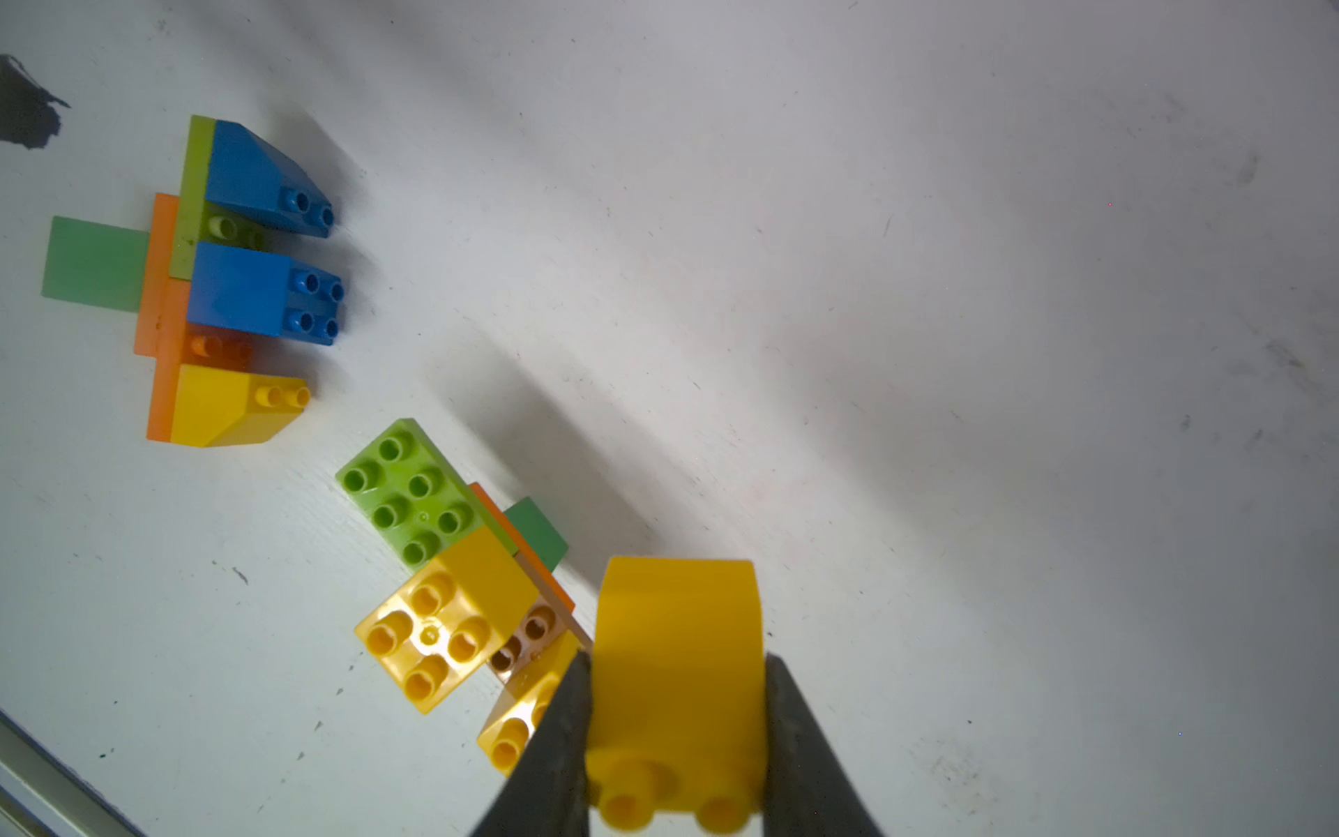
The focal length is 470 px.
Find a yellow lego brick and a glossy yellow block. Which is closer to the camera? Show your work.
Yellow lego brick: pixel (453, 614), depth ≈ 13.7 cm
Glossy yellow block: pixel (234, 408), depth ≈ 19.4 cm
Compare the depths: 13.7 < 19.4
Closer: yellow lego brick
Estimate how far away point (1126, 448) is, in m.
0.25
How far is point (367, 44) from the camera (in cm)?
22.6
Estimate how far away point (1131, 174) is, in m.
0.25
